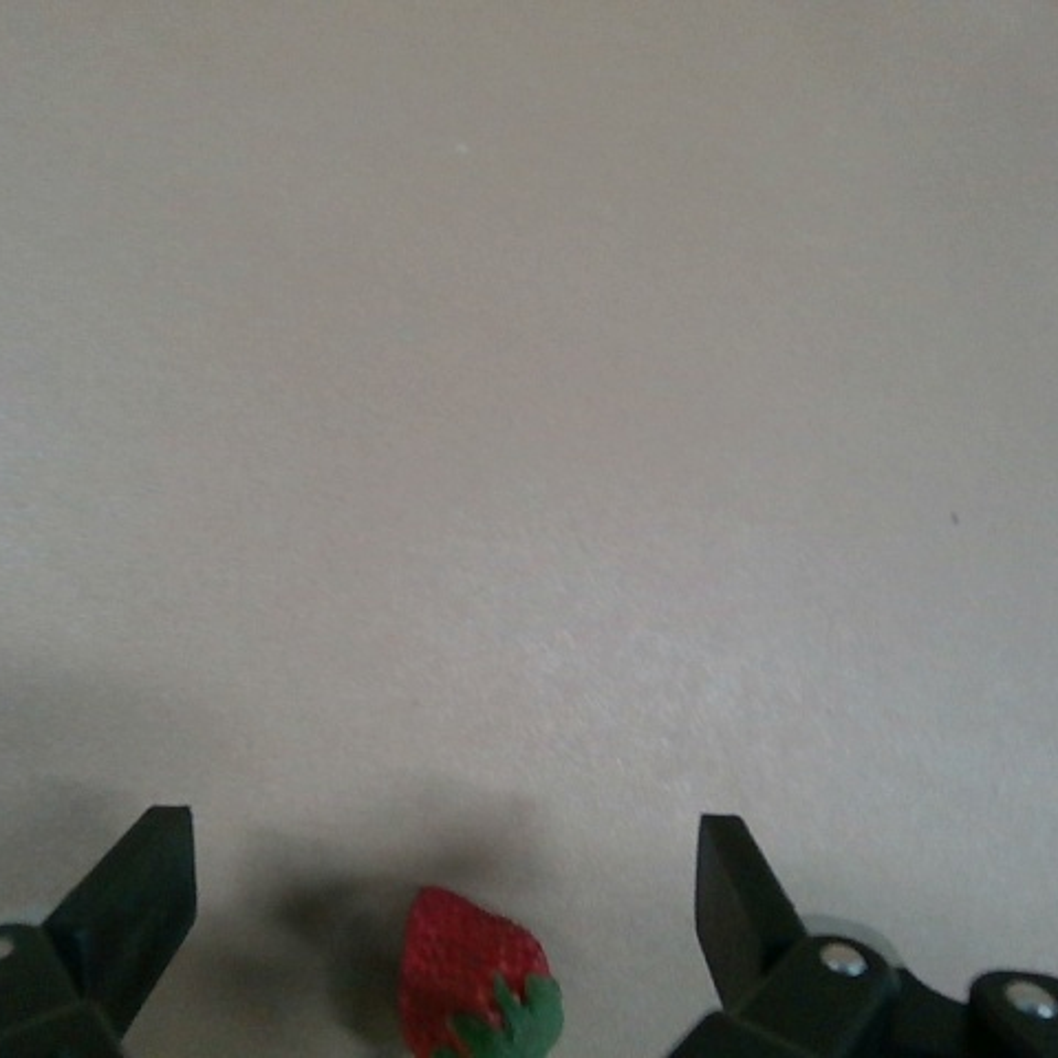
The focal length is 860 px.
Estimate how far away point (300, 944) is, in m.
0.170
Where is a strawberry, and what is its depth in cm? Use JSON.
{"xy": [481, 997], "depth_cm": 15.2}
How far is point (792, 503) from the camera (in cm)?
21.5
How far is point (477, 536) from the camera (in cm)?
19.3
